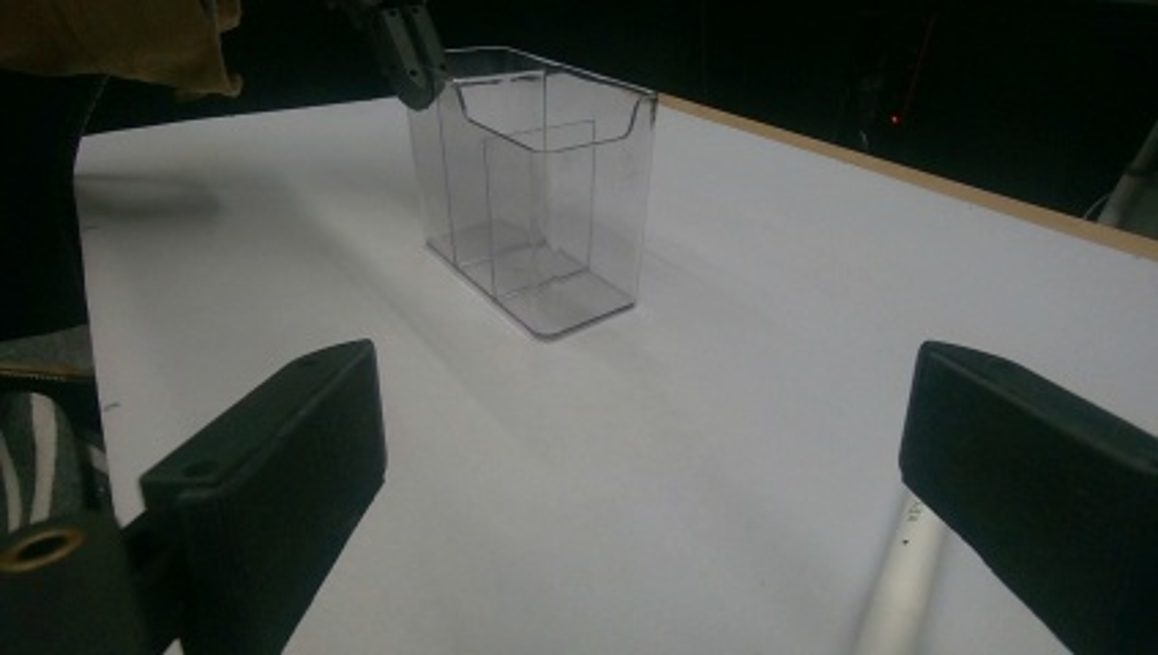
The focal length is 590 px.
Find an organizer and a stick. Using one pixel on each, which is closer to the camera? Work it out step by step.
Organizer: at (539, 186), depth ~ 22.6 cm
Stick: at (902, 579), depth ~ 16.5 cm
Comparison: 16.5 < 22.6
Closer to the camera: stick
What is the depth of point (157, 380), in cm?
23.8
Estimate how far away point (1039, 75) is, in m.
1.540
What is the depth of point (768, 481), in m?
0.203
